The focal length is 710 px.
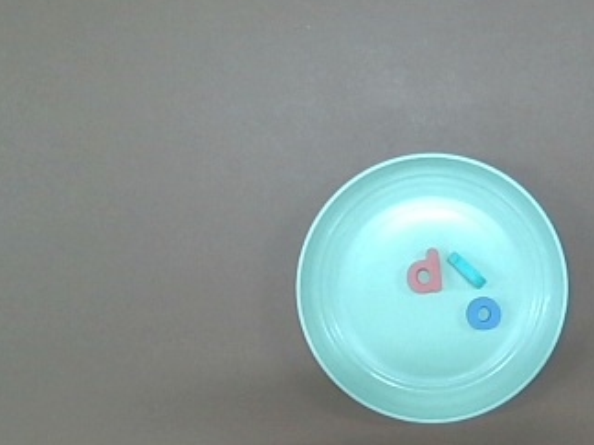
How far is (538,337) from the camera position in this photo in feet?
1.641

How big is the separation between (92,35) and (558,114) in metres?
0.352

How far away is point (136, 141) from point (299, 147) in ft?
0.404

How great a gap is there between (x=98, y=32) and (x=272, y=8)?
0.131 metres

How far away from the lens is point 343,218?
527mm

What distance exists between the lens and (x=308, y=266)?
523 millimetres

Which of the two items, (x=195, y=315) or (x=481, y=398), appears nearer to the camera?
(x=481, y=398)

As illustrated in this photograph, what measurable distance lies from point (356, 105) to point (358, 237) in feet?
0.323

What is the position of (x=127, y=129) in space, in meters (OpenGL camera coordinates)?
(-0.124, 0.068, -0.567)

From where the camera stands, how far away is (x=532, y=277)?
0.509 m

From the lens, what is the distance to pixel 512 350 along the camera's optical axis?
510mm

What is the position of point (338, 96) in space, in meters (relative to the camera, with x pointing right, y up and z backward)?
(0.032, 0.093, -0.542)

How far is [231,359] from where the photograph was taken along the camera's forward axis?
0.556 metres

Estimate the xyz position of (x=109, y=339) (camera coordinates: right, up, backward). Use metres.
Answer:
(-0.143, -0.092, -0.571)

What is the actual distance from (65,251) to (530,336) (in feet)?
1.181

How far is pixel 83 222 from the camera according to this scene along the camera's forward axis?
57.3cm

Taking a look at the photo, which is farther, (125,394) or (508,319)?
(125,394)

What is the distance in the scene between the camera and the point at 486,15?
525 millimetres

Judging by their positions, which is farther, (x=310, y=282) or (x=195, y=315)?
(x=195, y=315)

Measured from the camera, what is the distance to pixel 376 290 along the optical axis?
1.744 feet

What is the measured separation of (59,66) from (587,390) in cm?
46.9
